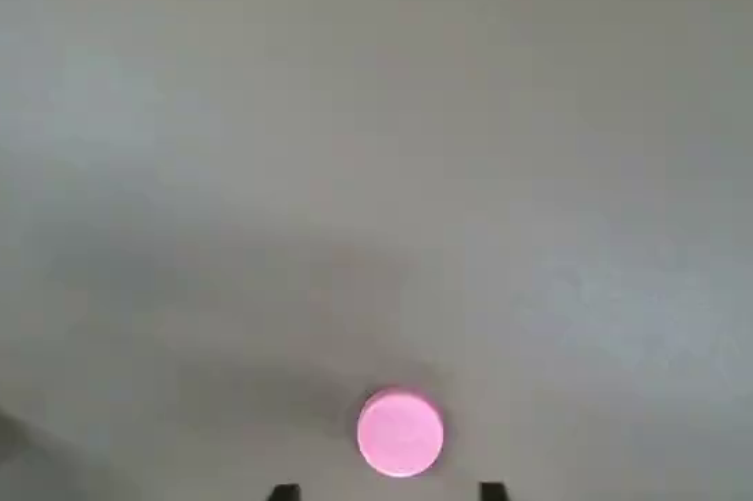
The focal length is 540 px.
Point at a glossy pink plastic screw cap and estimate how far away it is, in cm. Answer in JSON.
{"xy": [400, 423], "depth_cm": 24.2}
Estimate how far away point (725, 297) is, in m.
0.25
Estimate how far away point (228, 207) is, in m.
0.25
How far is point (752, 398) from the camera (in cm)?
25.3
